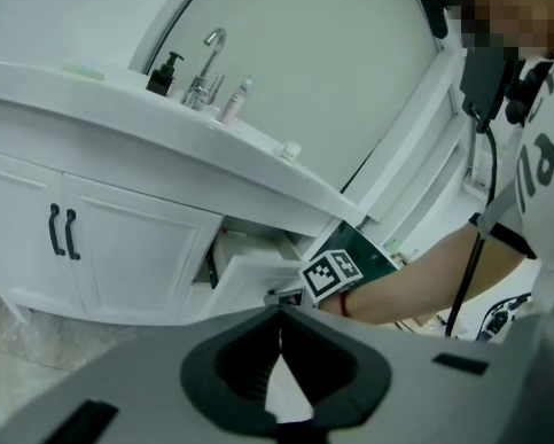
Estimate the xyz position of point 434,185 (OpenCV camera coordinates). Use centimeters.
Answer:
(244.0, -57.9, 209.7)

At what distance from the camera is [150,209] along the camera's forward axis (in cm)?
25.6

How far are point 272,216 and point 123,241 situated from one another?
30.5 centimetres

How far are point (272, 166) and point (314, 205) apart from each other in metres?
0.139

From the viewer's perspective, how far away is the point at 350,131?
1.072 metres

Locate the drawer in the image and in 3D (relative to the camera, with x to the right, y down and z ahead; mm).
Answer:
[252,269], at (-43, 84, 302)

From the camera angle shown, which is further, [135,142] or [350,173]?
[350,173]

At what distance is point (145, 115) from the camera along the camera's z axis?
15.1 cm

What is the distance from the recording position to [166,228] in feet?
0.953

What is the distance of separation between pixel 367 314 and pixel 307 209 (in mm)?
258

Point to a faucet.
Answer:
[207, 65]

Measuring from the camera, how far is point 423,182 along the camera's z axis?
1.669 metres

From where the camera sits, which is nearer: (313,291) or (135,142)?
(135,142)

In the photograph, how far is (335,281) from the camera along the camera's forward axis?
25.4 centimetres

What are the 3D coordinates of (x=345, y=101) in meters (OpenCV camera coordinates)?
(0.428, -0.760, 0.914)

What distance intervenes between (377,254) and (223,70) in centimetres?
118.4

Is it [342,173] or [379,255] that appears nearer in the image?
[379,255]

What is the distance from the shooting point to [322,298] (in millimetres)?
262

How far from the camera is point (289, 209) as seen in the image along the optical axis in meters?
0.385
